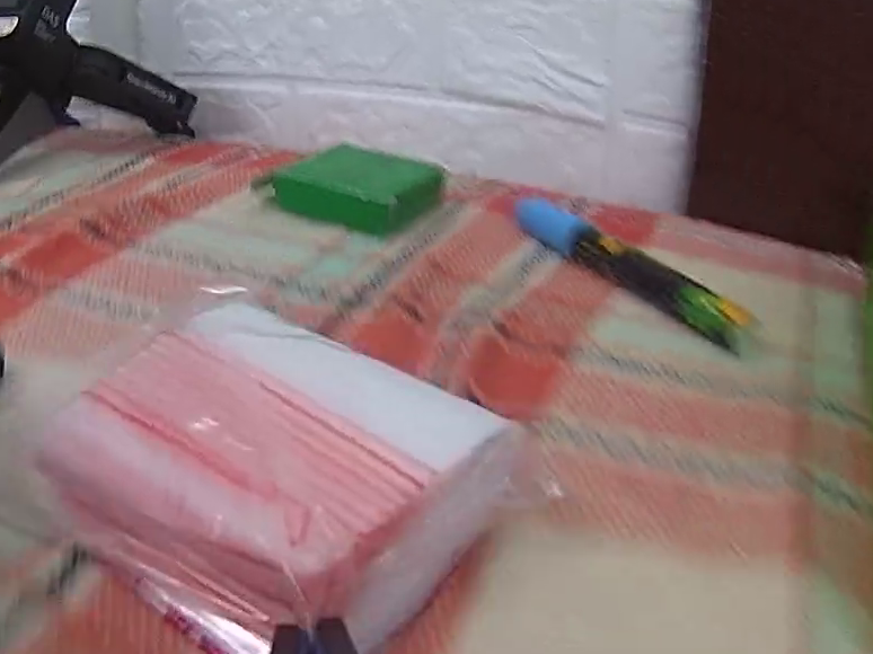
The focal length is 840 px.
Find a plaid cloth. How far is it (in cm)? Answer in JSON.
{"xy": [694, 557], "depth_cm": 18.8}
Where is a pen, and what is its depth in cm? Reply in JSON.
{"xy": [563, 231], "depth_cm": 34.0}
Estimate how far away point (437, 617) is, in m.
0.177
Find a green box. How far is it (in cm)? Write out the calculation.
Location: (362, 191)
Endpoints: (276, 171), (435, 206)
Apparent size = sqrt((435 - 276)**2 + (206 - 171)**2) = 163 px
Physical size ~ 7.6 cm
Distance from the camera = focal length * physical size / apparent size = 840 * 7.6 / 163 = 39.2 cm
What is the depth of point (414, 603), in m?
0.168
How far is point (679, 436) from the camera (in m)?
0.229
